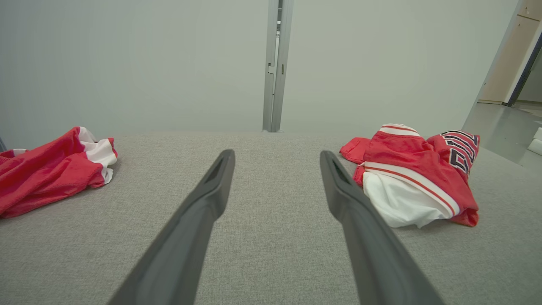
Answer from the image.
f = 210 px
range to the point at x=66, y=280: 7.4 in
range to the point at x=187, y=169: 13.8 in
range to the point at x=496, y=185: 14.9 in
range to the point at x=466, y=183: 11.1 in
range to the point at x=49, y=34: 23.8 in
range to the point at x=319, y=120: 35.0 in
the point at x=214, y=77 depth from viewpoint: 29.3 in
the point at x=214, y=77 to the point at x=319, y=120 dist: 18.1 in
